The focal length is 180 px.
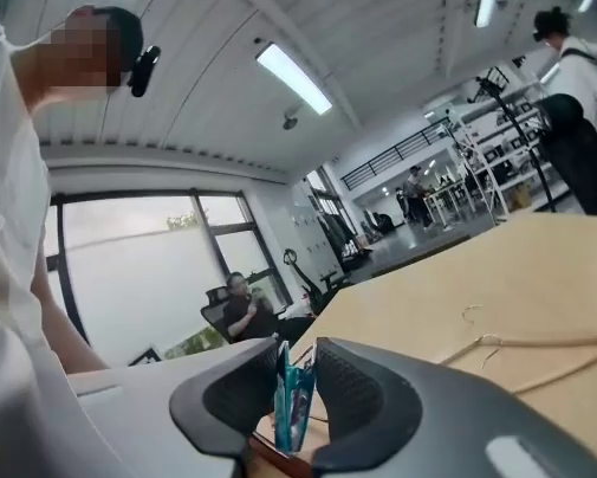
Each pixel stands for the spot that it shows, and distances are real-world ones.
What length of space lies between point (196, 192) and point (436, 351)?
2.917m

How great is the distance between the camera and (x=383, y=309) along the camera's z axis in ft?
1.642

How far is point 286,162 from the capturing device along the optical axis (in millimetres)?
3470

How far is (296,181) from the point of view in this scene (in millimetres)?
3939

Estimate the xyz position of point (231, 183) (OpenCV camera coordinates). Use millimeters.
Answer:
(-1100, -914, 2777)

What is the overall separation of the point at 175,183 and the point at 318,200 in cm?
308.7

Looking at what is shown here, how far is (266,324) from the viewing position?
58.03 inches

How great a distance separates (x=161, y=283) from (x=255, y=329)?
1244 mm

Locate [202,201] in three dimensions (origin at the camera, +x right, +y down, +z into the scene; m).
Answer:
(-1.433, -0.577, 2.473)

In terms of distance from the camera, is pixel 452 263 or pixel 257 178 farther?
pixel 257 178

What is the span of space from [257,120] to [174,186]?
1411mm

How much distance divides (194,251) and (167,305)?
2.521 ft

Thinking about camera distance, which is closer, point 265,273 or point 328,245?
point 265,273

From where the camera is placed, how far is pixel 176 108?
1.392 meters

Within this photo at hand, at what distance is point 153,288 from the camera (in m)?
1.585

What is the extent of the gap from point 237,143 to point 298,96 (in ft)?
3.507

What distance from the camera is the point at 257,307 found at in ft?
4.944

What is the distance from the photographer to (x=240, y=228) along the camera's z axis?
2.797m

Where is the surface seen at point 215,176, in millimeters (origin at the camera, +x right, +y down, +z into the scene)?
(-1211, -929, 2432)

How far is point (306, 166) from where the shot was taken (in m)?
3.706

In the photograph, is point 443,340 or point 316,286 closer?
point 443,340

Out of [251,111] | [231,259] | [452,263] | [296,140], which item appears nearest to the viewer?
[452,263]

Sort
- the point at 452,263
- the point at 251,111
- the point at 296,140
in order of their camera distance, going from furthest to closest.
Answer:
the point at 296,140 → the point at 251,111 → the point at 452,263
